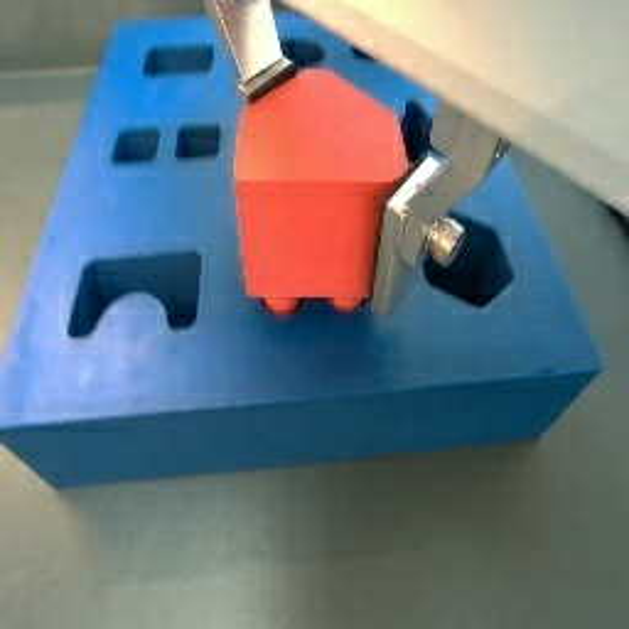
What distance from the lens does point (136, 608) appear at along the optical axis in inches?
5.78

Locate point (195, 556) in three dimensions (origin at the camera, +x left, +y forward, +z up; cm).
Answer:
(4.6, 15.5, -7.4)

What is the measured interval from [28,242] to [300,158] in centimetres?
21.1

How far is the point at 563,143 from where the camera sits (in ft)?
0.215

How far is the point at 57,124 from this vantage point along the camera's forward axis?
11.60 inches

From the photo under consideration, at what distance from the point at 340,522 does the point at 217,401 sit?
0.069 m

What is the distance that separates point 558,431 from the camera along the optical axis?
185mm

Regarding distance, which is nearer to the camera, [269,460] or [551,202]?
[269,460]

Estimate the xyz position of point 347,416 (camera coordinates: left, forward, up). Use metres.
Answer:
(-0.015, 0.148, -0.030)

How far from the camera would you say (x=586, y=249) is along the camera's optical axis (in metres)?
0.243

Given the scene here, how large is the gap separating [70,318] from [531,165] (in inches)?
11.93

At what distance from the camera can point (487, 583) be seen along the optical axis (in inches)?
6.07

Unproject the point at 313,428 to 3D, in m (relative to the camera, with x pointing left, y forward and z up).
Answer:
(-0.002, 0.152, -0.034)

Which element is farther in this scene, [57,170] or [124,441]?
[57,170]

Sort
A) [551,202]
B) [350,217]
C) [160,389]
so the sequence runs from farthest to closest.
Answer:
[551,202] > [160,389] > [350,217]

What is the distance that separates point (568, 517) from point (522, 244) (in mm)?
93

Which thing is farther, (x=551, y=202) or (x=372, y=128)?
(x=551, y=202)

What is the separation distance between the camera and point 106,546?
156 millimetres

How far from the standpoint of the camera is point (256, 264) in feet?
0.408

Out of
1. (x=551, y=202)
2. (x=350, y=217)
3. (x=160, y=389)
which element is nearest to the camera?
(x=350, y=217)

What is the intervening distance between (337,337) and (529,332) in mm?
77

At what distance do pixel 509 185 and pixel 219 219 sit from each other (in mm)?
145

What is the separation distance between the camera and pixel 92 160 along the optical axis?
19.3 centimetres
